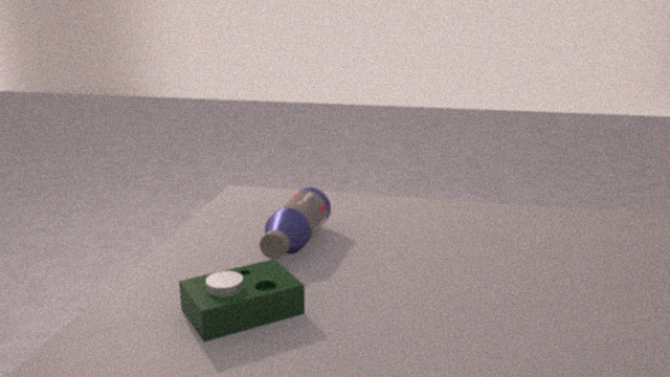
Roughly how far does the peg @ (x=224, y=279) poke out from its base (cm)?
Roughly 0.9 cm
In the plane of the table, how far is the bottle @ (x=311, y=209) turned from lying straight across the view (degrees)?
Roughly 73°
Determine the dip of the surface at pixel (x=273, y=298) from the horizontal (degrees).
Roughly 89°
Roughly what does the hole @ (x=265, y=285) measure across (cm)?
Roughly 2.1 cm
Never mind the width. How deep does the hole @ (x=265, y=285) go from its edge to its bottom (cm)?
Roughly 0.7 cm
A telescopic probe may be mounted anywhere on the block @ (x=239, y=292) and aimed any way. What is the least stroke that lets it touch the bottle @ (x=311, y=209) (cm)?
Roughly 3.7 cm
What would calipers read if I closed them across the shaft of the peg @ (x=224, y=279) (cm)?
Roughly 3.3 cm
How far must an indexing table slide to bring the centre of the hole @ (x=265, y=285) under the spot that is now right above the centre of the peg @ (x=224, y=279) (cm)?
Roughly 3.8 cm
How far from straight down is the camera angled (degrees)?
Roughly 72°
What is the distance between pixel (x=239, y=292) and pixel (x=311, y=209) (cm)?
Roughly 19.2 cm
